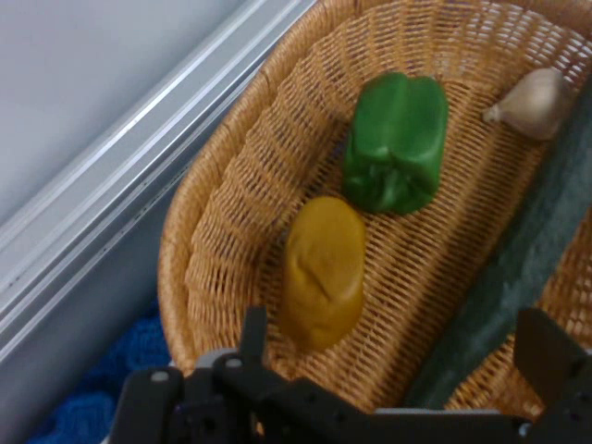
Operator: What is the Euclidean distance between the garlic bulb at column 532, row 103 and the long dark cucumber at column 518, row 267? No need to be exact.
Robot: Around 133 millimetres
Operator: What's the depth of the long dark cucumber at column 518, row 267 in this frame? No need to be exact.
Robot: Around 313 millimetres
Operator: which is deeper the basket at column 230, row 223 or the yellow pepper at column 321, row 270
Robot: The basket
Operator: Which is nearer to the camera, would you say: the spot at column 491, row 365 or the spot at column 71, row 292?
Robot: The spot at column 491, row 365
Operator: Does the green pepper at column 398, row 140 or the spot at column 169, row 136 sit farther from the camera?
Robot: The spot at column 169, row 136
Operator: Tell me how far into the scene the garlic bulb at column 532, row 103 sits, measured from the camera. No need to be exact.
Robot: Around 383 millimetres
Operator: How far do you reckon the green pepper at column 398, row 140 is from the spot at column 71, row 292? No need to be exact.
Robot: Around 303 millimetres
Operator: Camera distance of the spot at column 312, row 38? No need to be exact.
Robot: Around 388 millimetres
